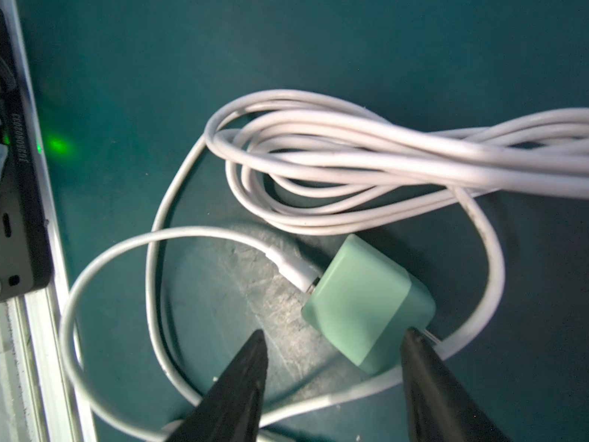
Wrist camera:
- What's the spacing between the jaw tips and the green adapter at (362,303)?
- 1.8 cm.
